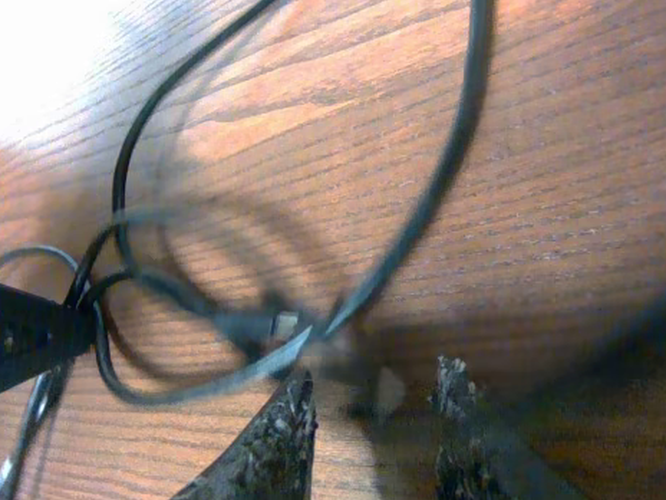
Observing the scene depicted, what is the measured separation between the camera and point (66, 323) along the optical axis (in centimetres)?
18.0

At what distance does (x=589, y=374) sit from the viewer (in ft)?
0.272

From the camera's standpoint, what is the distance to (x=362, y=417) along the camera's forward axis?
0.109 meters

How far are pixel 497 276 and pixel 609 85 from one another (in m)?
0.048

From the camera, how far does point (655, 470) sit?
7.3cm

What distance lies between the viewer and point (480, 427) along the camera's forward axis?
0.231 feet

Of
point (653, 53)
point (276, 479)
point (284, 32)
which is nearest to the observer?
point (276, 479)

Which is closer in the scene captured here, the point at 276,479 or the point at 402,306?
the point at 276,479

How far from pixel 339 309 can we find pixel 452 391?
0.045m

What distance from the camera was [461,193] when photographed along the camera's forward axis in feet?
0.363

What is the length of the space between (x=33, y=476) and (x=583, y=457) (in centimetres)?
20.1

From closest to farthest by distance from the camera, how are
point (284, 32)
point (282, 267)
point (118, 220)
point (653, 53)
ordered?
point (653, 53) → point (282, 267) → point (284, 32) → point (118, 220)

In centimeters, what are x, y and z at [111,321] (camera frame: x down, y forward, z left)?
(2.8, 19.0, 8.7)

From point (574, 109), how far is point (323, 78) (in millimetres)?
84

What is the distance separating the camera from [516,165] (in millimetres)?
104

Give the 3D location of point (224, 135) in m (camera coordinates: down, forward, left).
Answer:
(-0.044, 0.181, 0.041)

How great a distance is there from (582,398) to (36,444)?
0.206 meters

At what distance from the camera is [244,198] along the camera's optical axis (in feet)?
0.529

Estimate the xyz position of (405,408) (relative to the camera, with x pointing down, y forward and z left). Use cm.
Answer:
(3.5, 10.3, -1.6)

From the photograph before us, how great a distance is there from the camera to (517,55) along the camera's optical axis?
0.368ft

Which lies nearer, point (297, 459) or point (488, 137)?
point (297, 459)

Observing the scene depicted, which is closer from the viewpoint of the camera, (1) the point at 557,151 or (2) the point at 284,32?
(1) the point at 557,151

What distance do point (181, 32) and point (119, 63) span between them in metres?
0.057
